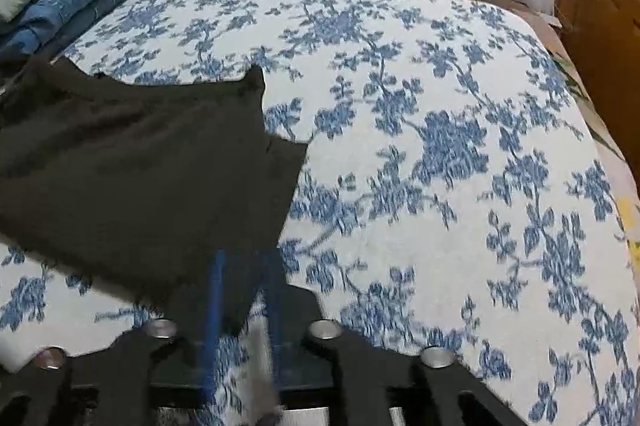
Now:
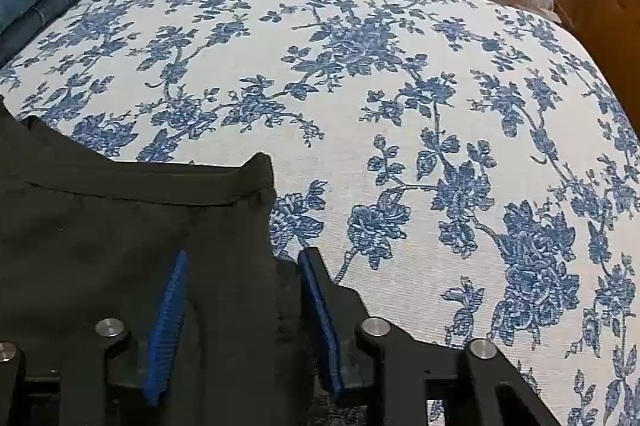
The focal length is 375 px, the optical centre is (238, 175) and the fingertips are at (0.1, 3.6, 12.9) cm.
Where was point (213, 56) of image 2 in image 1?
[231, 36]
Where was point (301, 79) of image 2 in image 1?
[290, 47]
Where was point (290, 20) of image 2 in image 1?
[287, 13]
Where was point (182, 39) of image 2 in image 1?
[209, 27]
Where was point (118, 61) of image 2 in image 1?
[162, 41]
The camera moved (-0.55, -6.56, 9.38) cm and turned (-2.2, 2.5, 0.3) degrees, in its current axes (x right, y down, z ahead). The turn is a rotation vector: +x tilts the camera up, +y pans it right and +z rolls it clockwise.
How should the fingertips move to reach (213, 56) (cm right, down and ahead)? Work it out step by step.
Same point in image 1: (231, 36)
Lens distortion: too large to triangulate
Depth by eye ≈ 24.0 cm
Right of the camera ≈ -1.7 cm
Down from the camera ≈ -7.9 cm
From the fingertips = (right, down, depth) − fingertips = (-1.7, -7.9, 24.0) − (0.1, 3.6, 12.9) = (-1.8, -11.5, 11.1) cm
Between the fingers? no
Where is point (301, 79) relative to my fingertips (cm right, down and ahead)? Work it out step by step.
Same point in image 1: (290, 47)
Lens distortion: too large to triangulate
Depth by eye ≈ 21.1 cm
Right of the camera ≈ 3.6 cm
Down from the camera ≈ -5.6 cm
From the fingertips = (right, down, depth) − fingertips = (3.6, -5.6, 21.1) − (0.1, 3.6, 12.9) = (3.5, -9.2, 8.2) cm
Between the fingers? no
